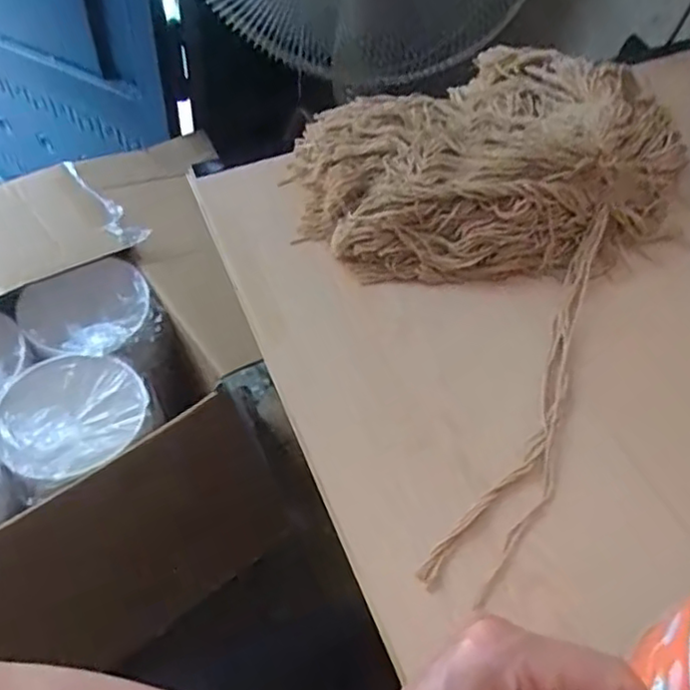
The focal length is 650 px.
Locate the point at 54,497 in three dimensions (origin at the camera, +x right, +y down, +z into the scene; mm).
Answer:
(-303, 158, 676)

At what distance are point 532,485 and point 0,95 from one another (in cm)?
137.6

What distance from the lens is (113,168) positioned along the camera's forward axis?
102.6 cm

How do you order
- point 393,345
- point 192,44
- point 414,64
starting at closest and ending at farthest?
point 393,345 → point 414,64 → point 192,44

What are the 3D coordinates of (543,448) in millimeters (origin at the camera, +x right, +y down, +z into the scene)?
(129, 67, 431)

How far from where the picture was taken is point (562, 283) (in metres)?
0.512

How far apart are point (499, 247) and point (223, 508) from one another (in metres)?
0.458

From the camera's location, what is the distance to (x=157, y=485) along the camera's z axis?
730 mm

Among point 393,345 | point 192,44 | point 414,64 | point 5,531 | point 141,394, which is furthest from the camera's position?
point 192,44

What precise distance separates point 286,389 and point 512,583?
0.202 metres

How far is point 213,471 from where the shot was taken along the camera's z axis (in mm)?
760

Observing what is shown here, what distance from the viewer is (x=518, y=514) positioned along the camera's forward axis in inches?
16.04

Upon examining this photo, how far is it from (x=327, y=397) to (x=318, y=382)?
0.043ft

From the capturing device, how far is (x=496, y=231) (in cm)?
50.5

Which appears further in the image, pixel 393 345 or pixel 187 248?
pixel 187 248

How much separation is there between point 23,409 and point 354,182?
0.483 meters

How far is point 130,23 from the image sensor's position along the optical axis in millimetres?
1021

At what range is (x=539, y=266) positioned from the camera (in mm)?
520

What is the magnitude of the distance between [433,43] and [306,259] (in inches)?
16.60

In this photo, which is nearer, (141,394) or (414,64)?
(141,394)

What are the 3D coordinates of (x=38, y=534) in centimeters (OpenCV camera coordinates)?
(-31.8, 19.7, 67.1)

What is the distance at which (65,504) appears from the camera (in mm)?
680

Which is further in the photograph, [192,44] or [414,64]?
[192,44]
